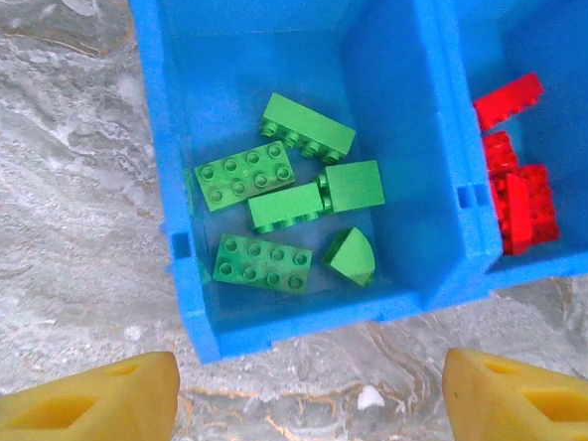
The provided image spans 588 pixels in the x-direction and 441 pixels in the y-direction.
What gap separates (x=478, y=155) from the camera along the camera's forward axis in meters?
0.20

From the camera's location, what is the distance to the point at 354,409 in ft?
0.95

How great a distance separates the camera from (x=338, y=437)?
0.936 feet

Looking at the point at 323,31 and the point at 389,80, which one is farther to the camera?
the point at 323,31

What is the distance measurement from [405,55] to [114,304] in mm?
244

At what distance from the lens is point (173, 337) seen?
271 millimetres

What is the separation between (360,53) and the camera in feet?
0.91

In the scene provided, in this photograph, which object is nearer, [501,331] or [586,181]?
[586,181]

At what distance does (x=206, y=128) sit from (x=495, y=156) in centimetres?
22.6

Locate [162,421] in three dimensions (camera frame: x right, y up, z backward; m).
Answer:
(-0.029, -0.044, -0.085)

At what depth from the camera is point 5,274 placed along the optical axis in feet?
0.84

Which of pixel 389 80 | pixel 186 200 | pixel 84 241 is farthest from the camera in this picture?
pixel 84 241

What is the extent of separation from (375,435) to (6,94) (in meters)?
0.36

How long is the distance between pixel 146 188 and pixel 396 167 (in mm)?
173

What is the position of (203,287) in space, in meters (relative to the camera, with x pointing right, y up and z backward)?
(-0.042, -0.031, -0.182)

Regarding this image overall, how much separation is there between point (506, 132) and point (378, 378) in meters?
0.22

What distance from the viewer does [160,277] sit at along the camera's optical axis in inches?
10.78

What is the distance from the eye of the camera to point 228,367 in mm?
276

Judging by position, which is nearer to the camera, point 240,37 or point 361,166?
point 361,166

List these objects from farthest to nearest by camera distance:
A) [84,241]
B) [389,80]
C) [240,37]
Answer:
[240,37] > [84,241] > [389,80]

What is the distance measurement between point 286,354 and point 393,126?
0.578ft

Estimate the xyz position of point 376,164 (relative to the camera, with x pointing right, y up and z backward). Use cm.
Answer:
(5.9, 4.0, -27.4)

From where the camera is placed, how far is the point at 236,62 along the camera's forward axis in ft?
0.97
